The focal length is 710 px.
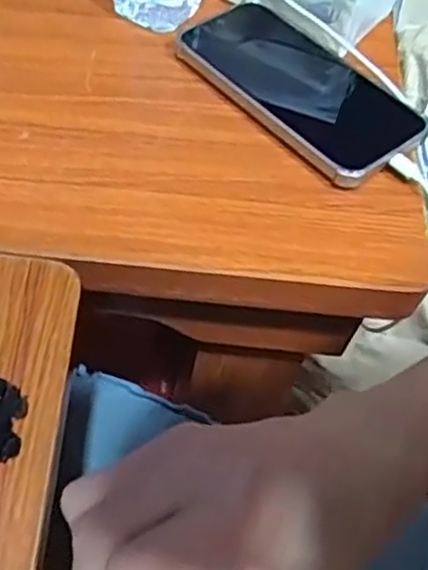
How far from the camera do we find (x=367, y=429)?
0.266 m

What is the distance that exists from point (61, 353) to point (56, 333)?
0.012 meters

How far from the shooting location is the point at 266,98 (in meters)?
0.621

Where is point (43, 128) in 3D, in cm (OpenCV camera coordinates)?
(-11.1, -10.2, 45.4)

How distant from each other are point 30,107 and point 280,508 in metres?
0.338

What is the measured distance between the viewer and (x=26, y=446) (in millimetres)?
333

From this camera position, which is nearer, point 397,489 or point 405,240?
point 397,489

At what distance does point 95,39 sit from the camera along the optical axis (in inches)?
19.85

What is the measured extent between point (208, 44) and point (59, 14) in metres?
0.137

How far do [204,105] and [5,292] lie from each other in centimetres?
19.5

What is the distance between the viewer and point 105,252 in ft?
1.318

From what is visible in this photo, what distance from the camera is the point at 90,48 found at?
49.8cm

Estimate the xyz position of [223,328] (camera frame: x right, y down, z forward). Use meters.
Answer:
(0.005, 0.030, 0.497)

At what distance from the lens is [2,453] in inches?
12.64

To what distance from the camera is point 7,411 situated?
1.096 ft

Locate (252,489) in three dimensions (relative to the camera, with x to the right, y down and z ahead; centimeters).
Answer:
(1.1, 6.2, 21.8)

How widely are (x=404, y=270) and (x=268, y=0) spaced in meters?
0.226

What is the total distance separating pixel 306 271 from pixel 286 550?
0.714ft

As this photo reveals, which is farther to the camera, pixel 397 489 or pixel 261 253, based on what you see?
pixel 261 253

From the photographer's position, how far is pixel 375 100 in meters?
0.505

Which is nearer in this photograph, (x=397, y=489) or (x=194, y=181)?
(x=397, y=489)
